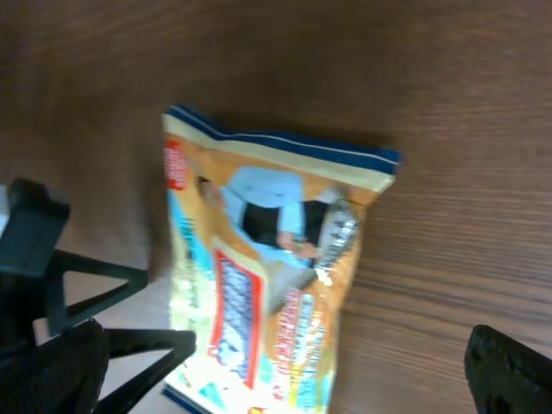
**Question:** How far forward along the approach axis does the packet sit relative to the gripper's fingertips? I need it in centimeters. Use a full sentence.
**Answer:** The forward offset of the packet from the gripper's fingertips along the gripper's pointing direction is 9.4 cm.

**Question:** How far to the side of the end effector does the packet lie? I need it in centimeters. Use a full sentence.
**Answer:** I need to move sideways to line up with the packet, and the move is 0.6 cm left.

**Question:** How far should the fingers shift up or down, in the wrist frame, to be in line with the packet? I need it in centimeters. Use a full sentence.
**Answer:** Looking through the wrist camera, the vertical separation between the gripper's forward line and the packet is 0.3 cm up.

